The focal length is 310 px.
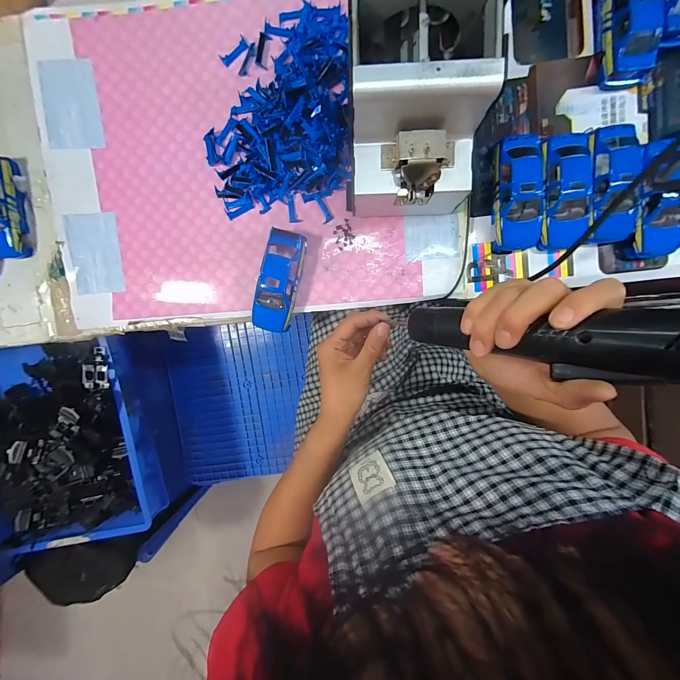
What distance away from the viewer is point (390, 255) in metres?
0.403

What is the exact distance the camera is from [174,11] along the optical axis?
1.270ft

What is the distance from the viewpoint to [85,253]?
42.6cm

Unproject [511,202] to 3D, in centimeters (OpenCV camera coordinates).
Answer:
(20.2, -16.1, 36.2)

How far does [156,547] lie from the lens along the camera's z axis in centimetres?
90.2

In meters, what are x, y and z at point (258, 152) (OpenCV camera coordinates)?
(-0.103, -0.237, 0.389)

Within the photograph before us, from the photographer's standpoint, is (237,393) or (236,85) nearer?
(236,85)

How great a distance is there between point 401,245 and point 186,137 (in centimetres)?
31.6

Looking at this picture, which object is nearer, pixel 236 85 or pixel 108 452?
pixel 236 85

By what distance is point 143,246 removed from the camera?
0.423 meters

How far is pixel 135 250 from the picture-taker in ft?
1.396

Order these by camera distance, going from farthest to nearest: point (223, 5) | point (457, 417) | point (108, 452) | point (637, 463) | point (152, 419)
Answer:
1. point (152, 419)
2. point (108, 452)
3. point (223, 5)
4. point (457, 417)
5. point (637, 463)

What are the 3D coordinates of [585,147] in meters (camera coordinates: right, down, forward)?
(0.281, -0.221, 0.353)

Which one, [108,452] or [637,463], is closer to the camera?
[637,463]

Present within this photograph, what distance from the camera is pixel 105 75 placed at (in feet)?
1.316

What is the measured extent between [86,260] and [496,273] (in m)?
0.556

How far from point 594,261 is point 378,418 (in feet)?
1.139

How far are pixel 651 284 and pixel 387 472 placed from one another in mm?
767

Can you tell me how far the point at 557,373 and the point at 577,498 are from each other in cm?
10.8

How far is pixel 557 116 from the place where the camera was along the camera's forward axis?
1.247 feet

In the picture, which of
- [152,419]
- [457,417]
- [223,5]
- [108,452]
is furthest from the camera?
[152,419]

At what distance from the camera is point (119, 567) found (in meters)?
0.824

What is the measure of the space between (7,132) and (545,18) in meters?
0.700
